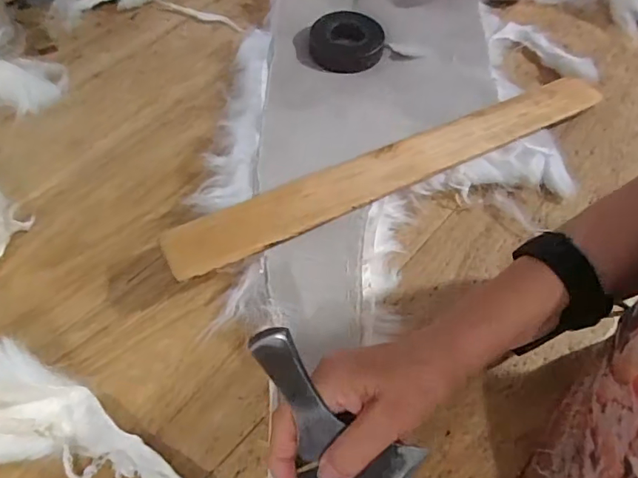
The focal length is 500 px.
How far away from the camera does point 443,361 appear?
0.987 feet

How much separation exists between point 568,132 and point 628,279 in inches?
11.45

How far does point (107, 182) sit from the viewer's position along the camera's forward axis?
1.595 ft

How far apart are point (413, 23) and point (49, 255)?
508 mm

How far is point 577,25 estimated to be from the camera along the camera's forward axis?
2.260 feet

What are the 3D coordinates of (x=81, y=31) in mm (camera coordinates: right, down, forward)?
(-296, -258, 619)

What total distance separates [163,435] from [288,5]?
20.75 inches

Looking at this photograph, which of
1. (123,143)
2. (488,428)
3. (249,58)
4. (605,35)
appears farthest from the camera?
(605,35)

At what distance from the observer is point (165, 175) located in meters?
0.498

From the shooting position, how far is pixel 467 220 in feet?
1.579

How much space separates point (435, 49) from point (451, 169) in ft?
0.688

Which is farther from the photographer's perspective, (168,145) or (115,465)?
(168,145)

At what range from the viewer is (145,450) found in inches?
13.66

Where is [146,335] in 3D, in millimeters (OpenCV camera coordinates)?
(-140, 78, 404)

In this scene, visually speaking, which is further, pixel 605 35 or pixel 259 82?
pixel 605 35

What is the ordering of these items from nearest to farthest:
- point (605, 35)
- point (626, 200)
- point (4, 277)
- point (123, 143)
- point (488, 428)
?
point (626, 200)
point (488, 428)
point (4, 277)
point (123, 143)
point (605, 35)

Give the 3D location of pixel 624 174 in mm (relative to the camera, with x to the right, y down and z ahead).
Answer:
(325, -69, 530)

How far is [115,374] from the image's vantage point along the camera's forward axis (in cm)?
38.3

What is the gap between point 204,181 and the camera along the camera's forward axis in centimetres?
47.4

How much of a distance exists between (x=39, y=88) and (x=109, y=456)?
1.331ft

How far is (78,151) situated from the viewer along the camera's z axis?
0.508 m

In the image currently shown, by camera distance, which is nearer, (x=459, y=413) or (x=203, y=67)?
(x=459, y=413)

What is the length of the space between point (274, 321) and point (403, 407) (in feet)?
0.447
